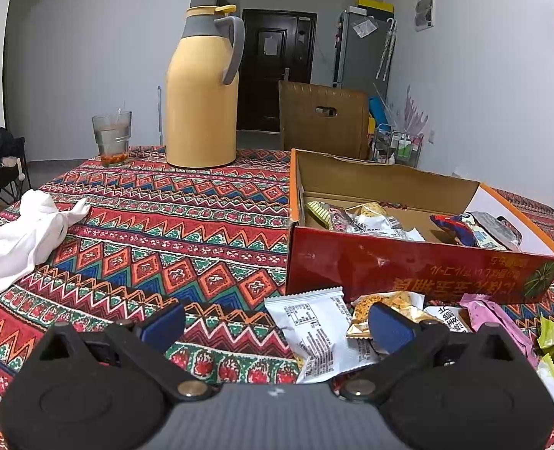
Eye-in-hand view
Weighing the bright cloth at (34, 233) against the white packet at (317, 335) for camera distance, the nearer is the white packet.
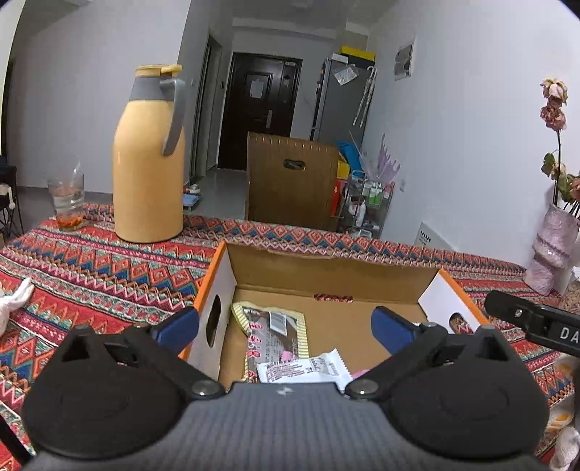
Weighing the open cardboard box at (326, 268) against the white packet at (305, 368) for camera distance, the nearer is the white packet.
